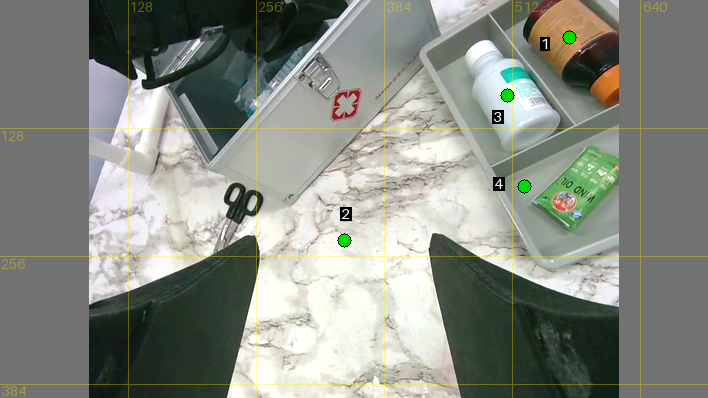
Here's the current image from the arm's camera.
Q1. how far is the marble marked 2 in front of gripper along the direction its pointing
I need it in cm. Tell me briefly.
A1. It's 10.6 centimeters.

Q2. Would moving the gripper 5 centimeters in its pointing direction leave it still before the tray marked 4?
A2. Yep.

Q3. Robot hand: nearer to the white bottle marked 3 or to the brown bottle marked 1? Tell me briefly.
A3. The white bottle is closer.

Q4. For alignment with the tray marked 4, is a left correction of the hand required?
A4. Nope.

